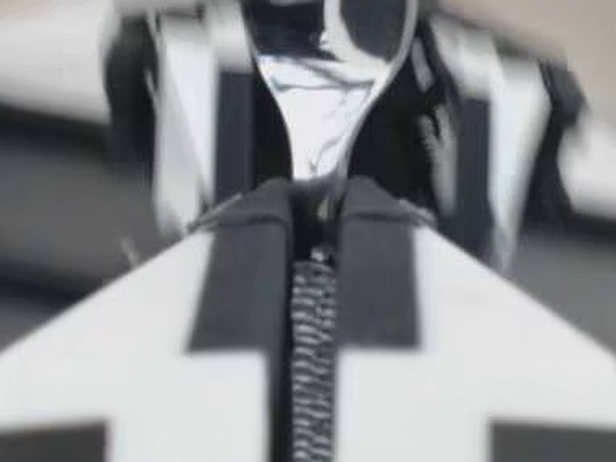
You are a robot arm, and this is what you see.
Query: Compute the norm of the vector from the spot at pixel (39, 294) to the spot at pixel (23, 149). Give it in m.
Result: 0.174 m
Query: Can you estimate how far the spot at pixel (76, 97) is from the spot at pixel (600, 117)? Give it in m.
Result: 0.484 m
Query: Work out how far the spot at pixel (59, 267) is from the spot at pixel (25, 167). Give it in m.
Result: 0.139 m
Query: Compare the depth of the spot at pixel (39, 294) and the spot at pixel (23, 149); which is closer to the camera?
Result: the spot at pixel (39, 294)
Query: How far does the spot at pixel (91, 89) lie from the point of view of this shot? Give it in m.
Result: 0.885 m
Query: Between the spot at pixel (25, 167) and the spot at pixel (600, 117), what's closest to the camera?
Result: the spot at pixel (25, 167)
